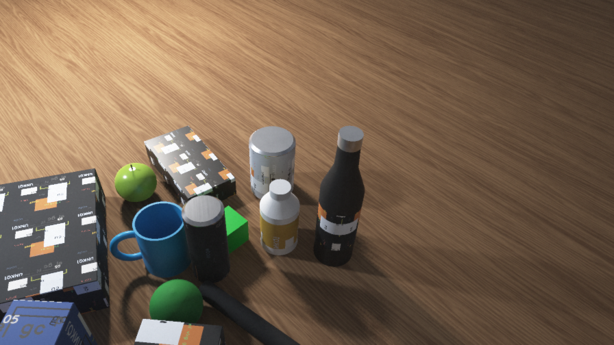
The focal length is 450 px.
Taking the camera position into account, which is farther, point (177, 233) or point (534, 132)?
point (534, 132)

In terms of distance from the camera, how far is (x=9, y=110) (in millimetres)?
905

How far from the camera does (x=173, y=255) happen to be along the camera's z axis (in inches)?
24.40

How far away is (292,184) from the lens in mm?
770

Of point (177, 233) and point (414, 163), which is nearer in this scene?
point (177, 233)

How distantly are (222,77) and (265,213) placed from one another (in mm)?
508

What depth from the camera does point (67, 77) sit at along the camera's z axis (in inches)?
39.53

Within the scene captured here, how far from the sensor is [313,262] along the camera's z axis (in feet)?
2.230

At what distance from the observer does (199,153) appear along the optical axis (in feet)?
2.572

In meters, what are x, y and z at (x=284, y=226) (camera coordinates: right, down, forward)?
(-0.032, 0.076, 0.641)

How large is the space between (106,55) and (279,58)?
413 mm

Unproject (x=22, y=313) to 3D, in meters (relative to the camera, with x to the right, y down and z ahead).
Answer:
(-0.291, 0.144, 0.463)

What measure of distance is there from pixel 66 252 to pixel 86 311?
8.1cm

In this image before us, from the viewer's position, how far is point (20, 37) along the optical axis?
3.666 feet

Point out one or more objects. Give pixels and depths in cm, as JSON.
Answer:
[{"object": "can", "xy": [271, 158], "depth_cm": 69.3}, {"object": "box", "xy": [190, 165], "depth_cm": 76.0}, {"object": "bottle", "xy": [279, 218], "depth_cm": 62.9}]

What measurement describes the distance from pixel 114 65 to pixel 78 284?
2.127 feet

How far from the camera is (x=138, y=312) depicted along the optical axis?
605 mm
